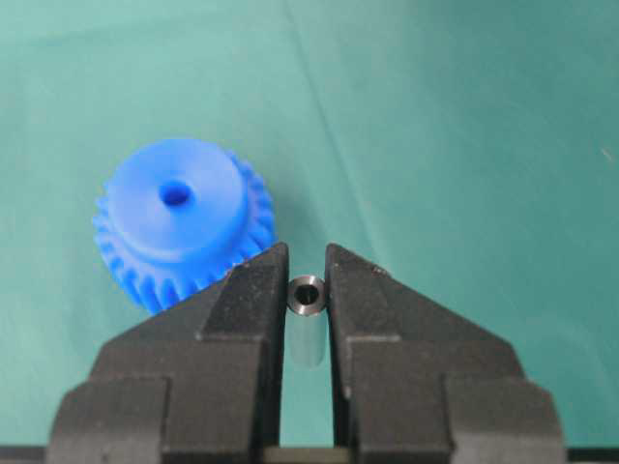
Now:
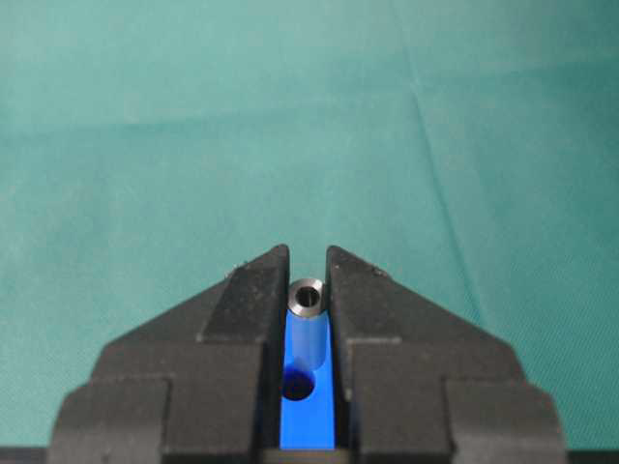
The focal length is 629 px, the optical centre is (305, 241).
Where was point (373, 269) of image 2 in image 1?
on the gripper
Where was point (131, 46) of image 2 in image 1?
out of view
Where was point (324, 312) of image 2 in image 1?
moved
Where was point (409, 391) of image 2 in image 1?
on the gripper
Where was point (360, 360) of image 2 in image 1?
on the gripper
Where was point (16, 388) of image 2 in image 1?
out of view
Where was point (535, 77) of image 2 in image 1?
out of view
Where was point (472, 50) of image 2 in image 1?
out of view
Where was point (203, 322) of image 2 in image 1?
on the gripper
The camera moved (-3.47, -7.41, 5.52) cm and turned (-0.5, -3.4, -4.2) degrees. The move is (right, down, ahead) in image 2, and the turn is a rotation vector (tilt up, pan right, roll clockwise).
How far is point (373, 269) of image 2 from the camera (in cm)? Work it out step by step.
Match in image 1: it moves with the camera, so can't triangulate
Depth by eye ≈ 13.2 cm
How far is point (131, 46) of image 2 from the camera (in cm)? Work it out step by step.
Match in image 1: out of view, so can't triangulate
Depth by eye ≈ 35.6 cm
